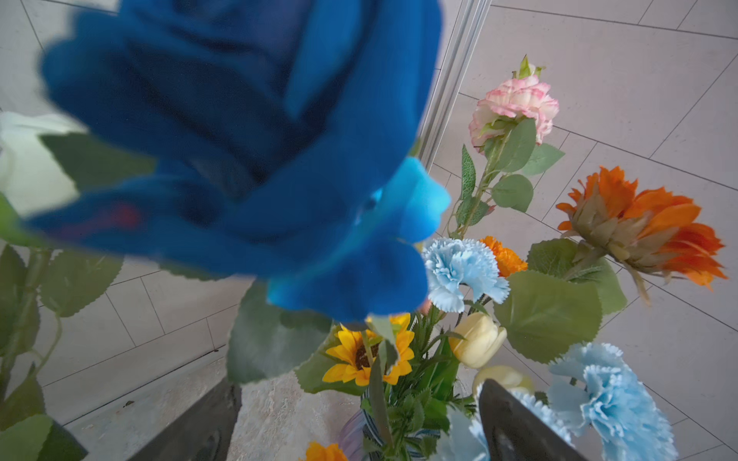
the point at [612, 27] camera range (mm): 333
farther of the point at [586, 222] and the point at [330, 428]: point at [330, 428]
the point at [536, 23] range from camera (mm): 386
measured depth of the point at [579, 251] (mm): 183
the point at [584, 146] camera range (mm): 384
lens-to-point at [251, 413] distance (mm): 406
